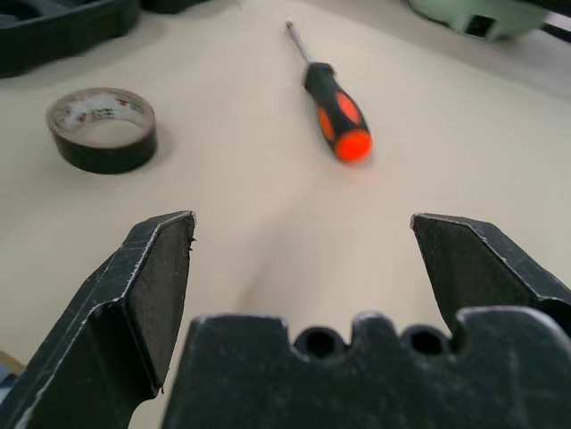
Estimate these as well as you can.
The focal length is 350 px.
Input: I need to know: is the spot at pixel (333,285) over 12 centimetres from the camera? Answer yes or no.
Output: Yes
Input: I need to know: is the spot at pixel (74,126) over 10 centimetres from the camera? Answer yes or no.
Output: Yes
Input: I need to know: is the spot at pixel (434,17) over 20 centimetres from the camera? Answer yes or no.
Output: Yes
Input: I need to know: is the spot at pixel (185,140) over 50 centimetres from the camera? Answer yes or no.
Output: No
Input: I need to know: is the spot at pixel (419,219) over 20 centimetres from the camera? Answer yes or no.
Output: No
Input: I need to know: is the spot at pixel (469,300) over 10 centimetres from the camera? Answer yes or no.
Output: No
